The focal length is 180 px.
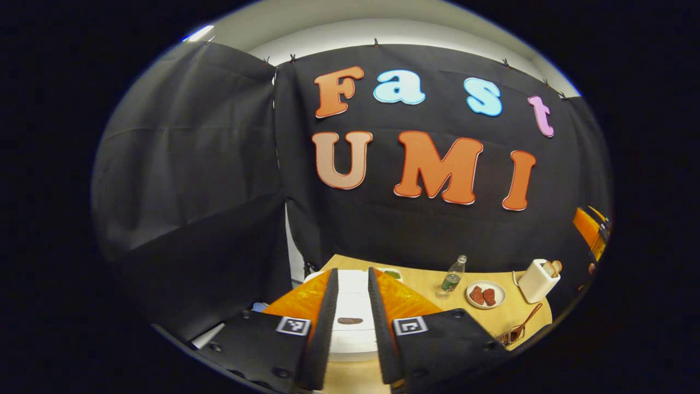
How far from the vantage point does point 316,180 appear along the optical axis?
100.1cm

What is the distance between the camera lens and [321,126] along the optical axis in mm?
870

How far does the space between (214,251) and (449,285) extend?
3.128 ft

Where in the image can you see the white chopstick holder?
[538, 280]

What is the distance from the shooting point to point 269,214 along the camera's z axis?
0.952m

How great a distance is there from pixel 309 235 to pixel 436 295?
3.021 ft

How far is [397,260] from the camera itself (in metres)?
0.839

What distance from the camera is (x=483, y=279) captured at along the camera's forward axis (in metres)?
0.564

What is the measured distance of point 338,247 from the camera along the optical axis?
3.405 feet

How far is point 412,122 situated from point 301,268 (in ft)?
4.590

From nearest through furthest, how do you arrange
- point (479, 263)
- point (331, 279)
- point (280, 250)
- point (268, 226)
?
1. point (331, 279)
2. point (479, 263)
3. point (268, 226)
4. point (280, 250)

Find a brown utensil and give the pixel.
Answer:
(524, 324)

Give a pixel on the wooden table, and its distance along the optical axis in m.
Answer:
[421,279], 0.662 m

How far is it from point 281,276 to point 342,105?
55.53 inches

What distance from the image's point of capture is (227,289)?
0.638m

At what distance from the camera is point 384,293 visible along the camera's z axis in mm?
97

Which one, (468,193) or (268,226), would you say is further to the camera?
(268,226)

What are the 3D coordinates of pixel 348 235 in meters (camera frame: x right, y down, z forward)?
(-0.016, 0.223, 0.953)

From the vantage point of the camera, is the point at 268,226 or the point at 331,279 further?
the point at 268,226

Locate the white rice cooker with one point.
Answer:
[353, 306]

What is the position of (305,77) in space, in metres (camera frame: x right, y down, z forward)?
(-0.292, -0.888, 0.831)

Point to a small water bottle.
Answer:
(451,276)
